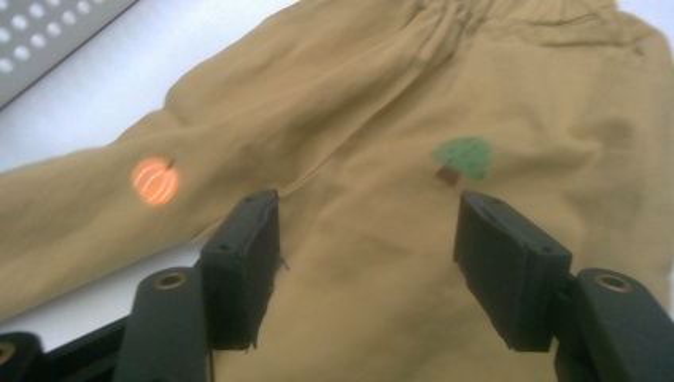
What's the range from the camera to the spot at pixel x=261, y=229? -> 82 millimeters
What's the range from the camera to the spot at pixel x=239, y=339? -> 71 millimeters
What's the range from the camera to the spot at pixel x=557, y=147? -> 178 millimeters
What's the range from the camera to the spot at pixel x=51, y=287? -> 178 millimeters
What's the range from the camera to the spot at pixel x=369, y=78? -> 207 millimeters
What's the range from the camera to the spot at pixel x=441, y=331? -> 157 millimeters
